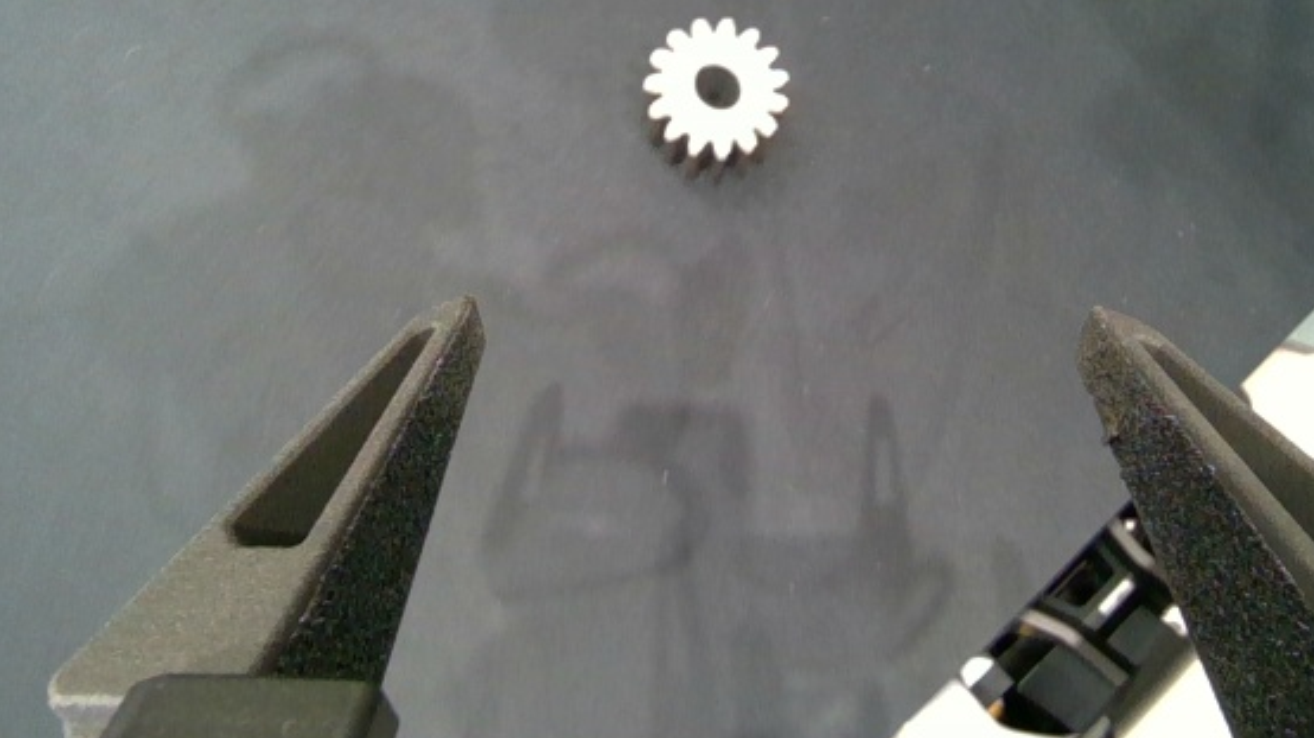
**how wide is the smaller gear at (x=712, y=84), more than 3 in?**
No

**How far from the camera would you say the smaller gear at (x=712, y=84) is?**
Looking through the camera, the smaller gear at (x=712, y=84) is about 0.240 m away.

